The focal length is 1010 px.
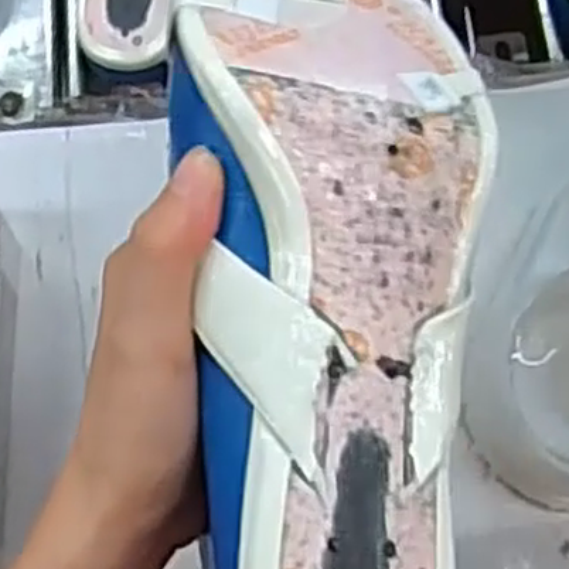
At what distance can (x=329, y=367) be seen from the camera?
0.277 meters

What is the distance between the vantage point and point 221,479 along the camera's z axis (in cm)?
28.3

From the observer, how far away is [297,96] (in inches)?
11.01

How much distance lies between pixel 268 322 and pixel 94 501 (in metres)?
0.075

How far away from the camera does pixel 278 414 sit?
273 millimetres

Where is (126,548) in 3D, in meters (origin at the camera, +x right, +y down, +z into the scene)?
(-0.046, 0.076, 0.304)

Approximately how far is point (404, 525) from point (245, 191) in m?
0.099

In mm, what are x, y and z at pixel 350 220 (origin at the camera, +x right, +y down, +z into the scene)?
(18, -18, 278)

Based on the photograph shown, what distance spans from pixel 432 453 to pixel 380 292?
0.150ft

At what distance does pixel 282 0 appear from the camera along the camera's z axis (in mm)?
304

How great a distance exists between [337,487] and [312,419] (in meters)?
0.019

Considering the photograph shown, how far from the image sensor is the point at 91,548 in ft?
0.983

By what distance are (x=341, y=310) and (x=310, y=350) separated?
14 mm

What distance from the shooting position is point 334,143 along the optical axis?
0.278 metres

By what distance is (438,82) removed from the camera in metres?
0.301

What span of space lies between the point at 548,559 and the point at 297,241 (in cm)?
23.4

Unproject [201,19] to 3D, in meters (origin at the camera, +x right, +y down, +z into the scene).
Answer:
(-0.024, -0.078, 0.289)

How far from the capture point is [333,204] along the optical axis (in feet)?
0.912
